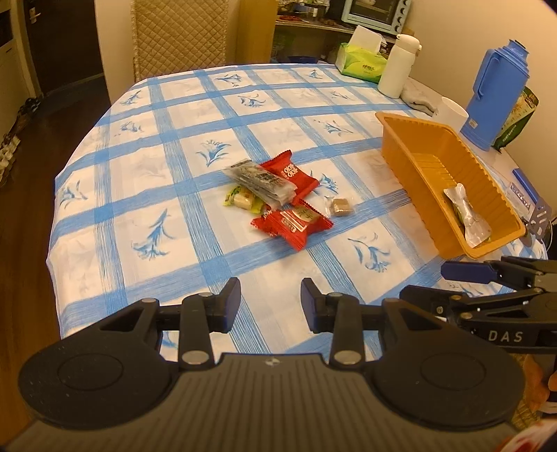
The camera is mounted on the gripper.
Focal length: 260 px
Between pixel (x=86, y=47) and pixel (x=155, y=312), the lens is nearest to pixel (x=155, y=312).
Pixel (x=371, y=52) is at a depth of 585 mm.
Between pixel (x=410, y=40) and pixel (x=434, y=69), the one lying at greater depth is pixel (x=434, y=69).
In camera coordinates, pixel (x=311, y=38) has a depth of 1287 mm.
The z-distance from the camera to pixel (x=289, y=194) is 303 mm.
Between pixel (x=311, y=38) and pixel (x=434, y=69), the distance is 760 mm.
